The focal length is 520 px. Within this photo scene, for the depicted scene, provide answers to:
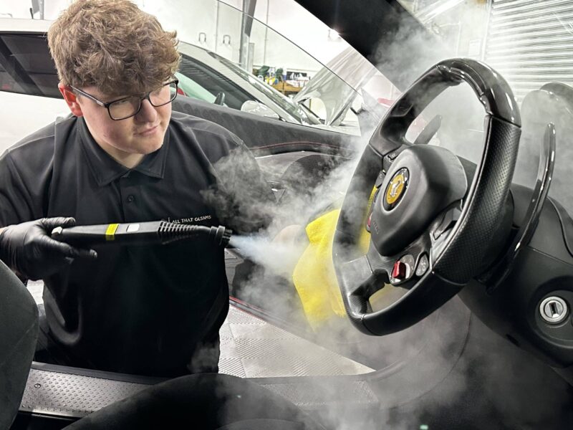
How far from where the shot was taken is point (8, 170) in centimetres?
113

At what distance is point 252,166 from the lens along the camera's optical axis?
4.68 feet

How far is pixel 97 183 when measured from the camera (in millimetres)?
1210

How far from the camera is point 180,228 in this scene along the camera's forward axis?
123 cm

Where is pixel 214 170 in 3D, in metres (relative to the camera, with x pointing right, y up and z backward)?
(-0.18, 0.11, -1.31)

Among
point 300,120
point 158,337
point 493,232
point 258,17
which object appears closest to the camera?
point 493,232

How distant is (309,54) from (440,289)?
1233 mm

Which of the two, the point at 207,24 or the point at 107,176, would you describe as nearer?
the point at 107,176

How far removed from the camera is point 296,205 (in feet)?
5.24

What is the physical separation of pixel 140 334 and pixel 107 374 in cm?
40

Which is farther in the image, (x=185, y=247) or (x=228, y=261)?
(x=228, y=261)

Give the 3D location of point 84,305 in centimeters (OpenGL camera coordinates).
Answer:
(-50, -23, -129)

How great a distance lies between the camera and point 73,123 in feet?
3.91

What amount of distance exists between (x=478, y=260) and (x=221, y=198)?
78 centimetres

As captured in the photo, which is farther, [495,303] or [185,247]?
[185,247]

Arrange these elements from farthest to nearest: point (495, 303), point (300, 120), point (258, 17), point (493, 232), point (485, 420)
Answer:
point (300, 120) > point (258, 17) > point (485, 420) > point (495, 303) > point (493, 232)

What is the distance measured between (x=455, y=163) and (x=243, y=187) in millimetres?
683

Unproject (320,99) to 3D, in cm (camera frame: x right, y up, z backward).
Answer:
(13, 44, -201)

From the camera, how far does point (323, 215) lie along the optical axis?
1323 millimetres

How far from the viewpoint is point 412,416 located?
1.18 metres

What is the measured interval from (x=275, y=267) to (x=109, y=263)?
1.63ft

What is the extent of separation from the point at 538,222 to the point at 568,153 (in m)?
0.21

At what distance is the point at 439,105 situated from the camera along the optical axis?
3.75ft
